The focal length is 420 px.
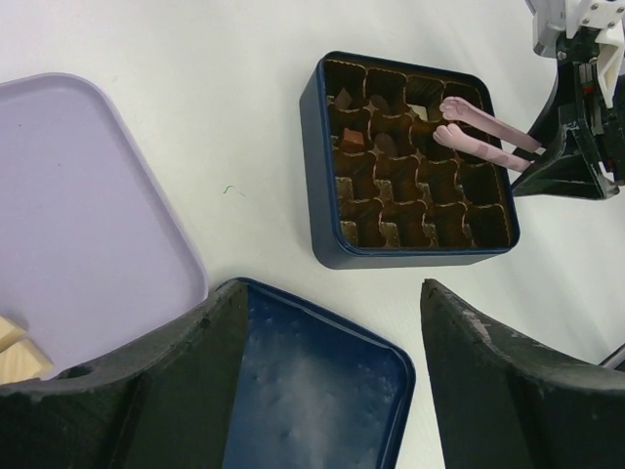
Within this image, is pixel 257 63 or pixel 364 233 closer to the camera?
pixel 364 233

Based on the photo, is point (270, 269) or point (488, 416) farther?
point (270, 269)

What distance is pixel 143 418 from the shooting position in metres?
0.070

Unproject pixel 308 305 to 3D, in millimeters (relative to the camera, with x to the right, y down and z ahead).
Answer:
(-3, 58, 348)

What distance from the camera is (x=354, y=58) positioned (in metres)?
0.373

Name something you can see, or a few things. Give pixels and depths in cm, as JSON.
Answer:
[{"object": "lavender tray", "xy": [45, 195], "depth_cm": 31.6}, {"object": "dark blue box", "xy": [309, 166], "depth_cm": 38.1}]

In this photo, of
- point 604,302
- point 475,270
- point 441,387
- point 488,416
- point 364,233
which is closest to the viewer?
point 488,416

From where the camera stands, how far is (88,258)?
313 mm

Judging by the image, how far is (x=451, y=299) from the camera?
118 mm

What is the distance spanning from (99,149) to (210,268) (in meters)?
0.126

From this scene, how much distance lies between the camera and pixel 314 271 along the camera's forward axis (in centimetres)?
36.7

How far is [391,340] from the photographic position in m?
0.370

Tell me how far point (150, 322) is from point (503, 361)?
28.5 cm

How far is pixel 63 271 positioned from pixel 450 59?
459 mm

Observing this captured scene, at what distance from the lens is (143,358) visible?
3.29 inches

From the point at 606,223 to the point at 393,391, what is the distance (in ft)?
1.215

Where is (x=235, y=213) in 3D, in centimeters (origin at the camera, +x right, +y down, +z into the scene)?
(-6.4, -1.8, 35.9)

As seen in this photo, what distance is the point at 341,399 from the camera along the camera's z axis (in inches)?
13.37
